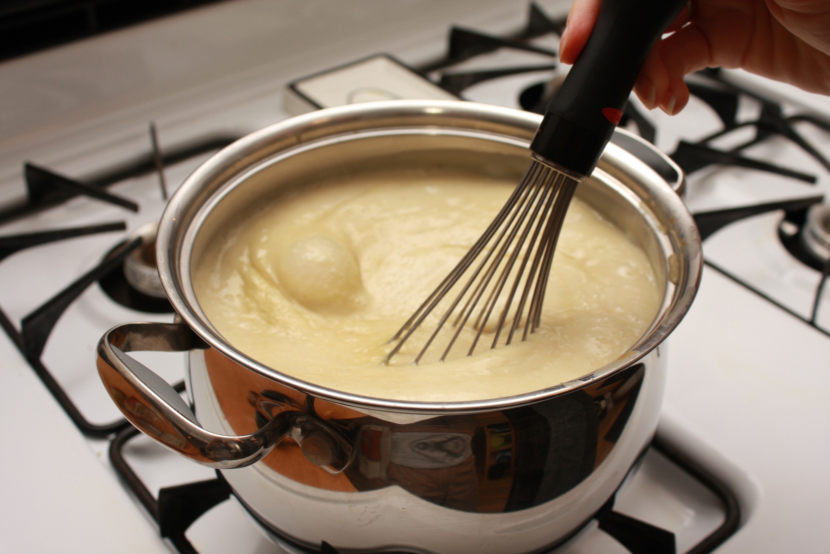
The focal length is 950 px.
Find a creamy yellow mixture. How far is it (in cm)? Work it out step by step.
Position in the image: (386, 270)
Opposite edges: (193, 273), (658, 303)
Size in the image = sqrt((658 - 193)^2 + (303 - 273)^2) = 466 px
Real size: about 19.4 cm
Distance from the camera = focal length * real size / size in the image = 950 * 19.4 / 466 = 39.5 cm
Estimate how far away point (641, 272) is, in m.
0.400
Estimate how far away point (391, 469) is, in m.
0.303
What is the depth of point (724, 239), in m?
0.508
